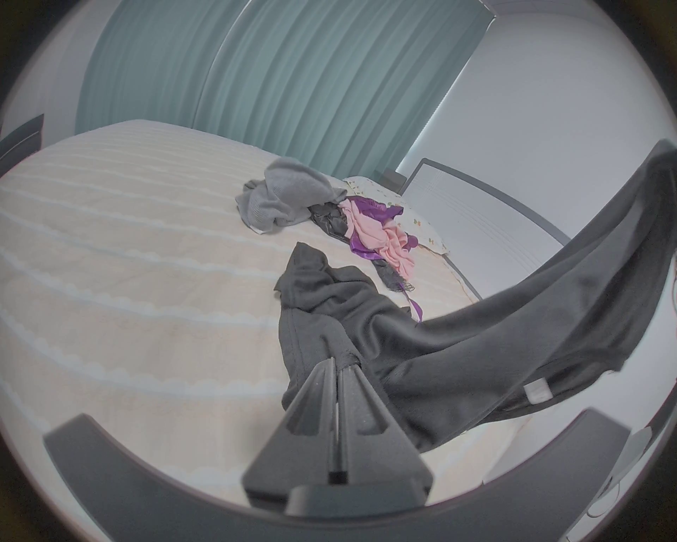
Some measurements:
Query: Tell me how far into the scene the point at x=368, y=165 sits, measured from the camera. Answer in mm. Roughly is fine. Number only.
Result: 1490
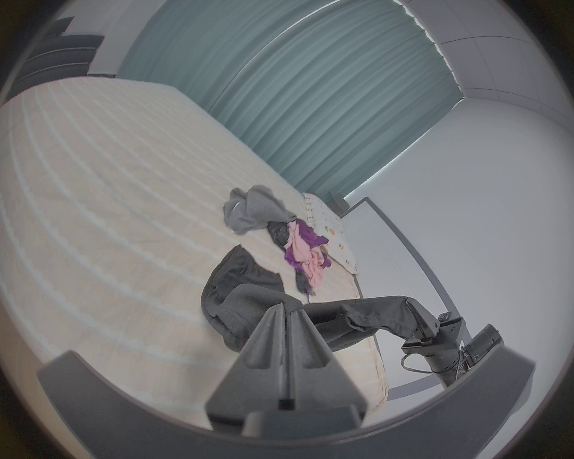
Query: Tell me how far into the scene the point at x=354, y=259 sits, measured from the camera. Answer in mm. Roughly is fine. Number only.
Result: 1005
